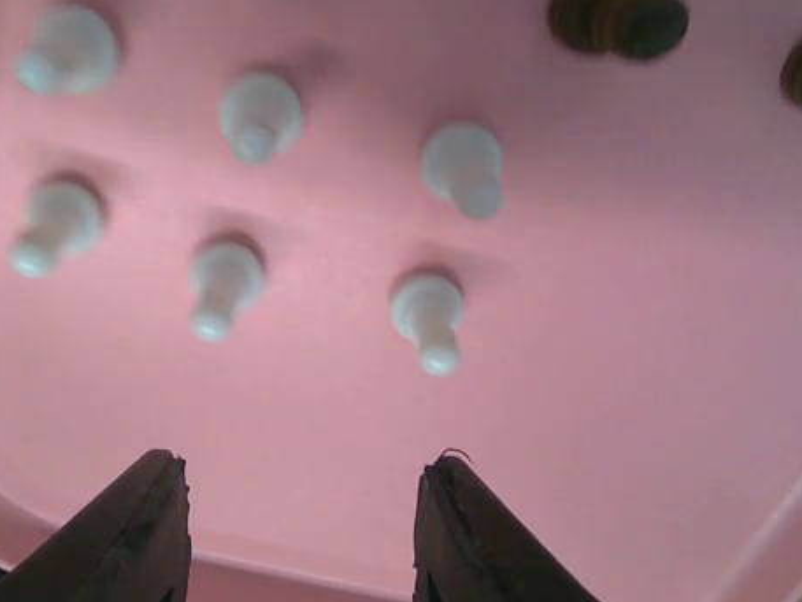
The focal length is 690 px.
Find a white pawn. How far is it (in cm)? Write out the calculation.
Position in the image: (64, 225)
Edges: (27, 220), (92, 246)
Apparent span = √((92 - 27)² + (246 - 220)²) = 70 px
Real span ≈ 1.4 cm
Distance = focal length · real span / apparent span = 690 · 1.4 / 70 = 13.8 cm
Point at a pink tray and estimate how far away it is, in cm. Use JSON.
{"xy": [653, 395], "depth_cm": 16.0}
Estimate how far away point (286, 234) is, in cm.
14.5
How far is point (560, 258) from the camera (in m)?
0.146
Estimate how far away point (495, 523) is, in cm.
7.0
